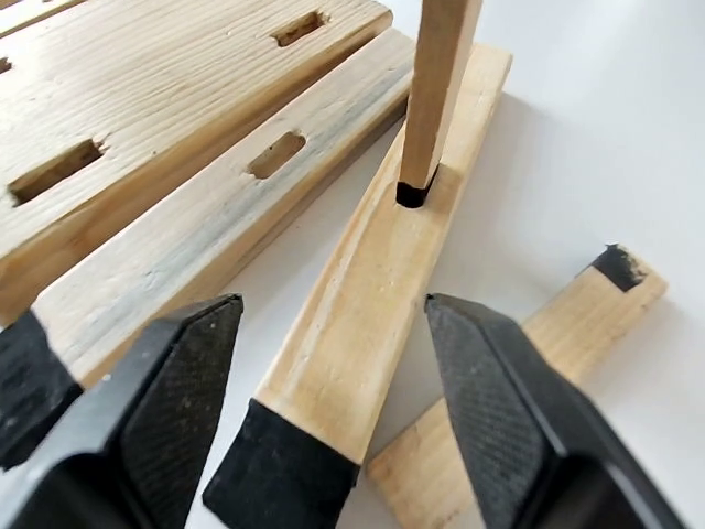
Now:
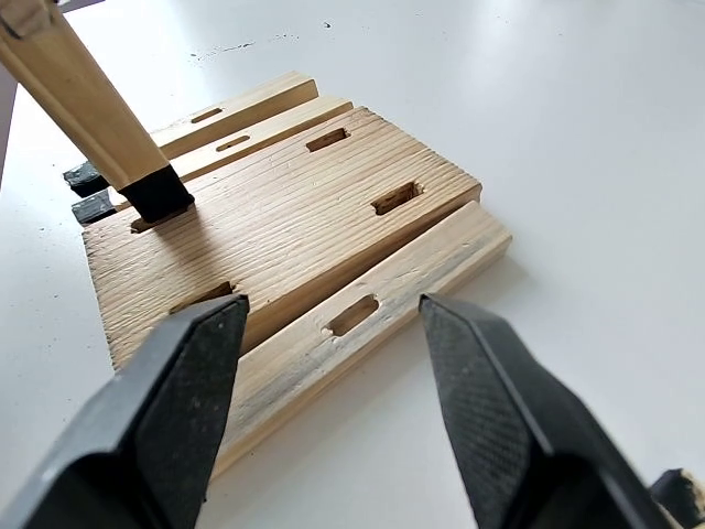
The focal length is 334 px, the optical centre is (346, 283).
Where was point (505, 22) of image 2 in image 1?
out of view
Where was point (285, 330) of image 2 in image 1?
[189, 181]
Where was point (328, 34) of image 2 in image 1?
out of view
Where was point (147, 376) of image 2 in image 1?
on the gripper
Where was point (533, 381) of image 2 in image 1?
on the gripper
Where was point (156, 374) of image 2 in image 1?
on the gripper
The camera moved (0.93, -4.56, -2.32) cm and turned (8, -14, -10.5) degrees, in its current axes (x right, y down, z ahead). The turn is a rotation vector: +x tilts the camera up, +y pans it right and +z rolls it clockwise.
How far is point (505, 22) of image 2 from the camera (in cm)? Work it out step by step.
Same point in image 1: out of view, so can't triangulate
Depth by eye ≈ 38.6 cm
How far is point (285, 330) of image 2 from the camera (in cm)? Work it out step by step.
Same point in image 1: (189, 181)
Lens distortion: small
Corrected for the turn = (189, 181) rotated by (-8, 14, 10.5) degrees = (298, 219)
Shift in y = 219 - 330 = -111 px
Pixels from centre = 219 - 283 = -64 px
Depth = (focal length · move down - pixels from centre · move ahead) / shift = (334 · (-4.56) - (-64) · (-2.32)) / (-111) = (-1523.04 - 148.48) / (-111) = -1671.52 / (-111) = 15.1 cm
